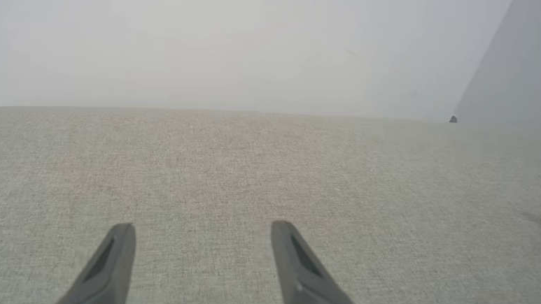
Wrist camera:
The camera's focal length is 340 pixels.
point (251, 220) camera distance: 9.4 in
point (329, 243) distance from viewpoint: 9.2 in
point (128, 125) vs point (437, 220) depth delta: 2.9 in
